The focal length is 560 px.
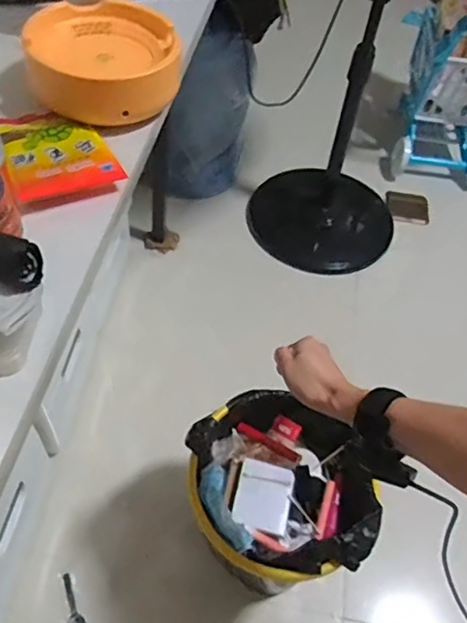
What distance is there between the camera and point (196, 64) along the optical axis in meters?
1.216

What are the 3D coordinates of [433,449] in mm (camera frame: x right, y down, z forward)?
(170, 118, 479)

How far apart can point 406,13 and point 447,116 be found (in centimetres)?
71.1

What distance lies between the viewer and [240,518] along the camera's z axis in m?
0.778

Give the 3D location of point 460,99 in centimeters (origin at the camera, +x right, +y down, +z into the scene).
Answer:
(58.2, -54.2, 147.1)

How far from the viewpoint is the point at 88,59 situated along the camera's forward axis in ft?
1.617

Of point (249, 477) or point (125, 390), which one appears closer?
point (249, 477)

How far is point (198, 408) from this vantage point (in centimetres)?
112.1

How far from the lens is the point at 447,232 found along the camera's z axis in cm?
156.8

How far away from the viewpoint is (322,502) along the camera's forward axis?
0.824 metres

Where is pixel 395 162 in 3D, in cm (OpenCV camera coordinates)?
(45.0, -41.1, 158.0)

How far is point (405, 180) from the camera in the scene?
158.4cm

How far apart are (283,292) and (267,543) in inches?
30.77

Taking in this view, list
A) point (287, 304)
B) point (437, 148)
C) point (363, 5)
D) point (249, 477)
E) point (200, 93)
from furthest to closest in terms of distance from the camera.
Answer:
point (437, 148) > point (287, 304) > point (200, 93) > point (363, 5) > point (249, 477)

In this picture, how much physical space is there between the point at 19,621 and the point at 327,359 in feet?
2.225

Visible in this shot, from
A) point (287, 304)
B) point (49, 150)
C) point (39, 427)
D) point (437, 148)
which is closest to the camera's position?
point (49, 150)

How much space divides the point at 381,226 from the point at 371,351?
1.104 feet

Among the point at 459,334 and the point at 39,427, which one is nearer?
the point at 39,427

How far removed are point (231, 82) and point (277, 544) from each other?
983mm

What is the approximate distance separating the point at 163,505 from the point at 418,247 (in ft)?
3.337

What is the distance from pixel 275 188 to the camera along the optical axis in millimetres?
1478

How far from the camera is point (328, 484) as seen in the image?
2.734ft

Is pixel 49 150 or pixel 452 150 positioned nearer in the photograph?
pixel 49 150
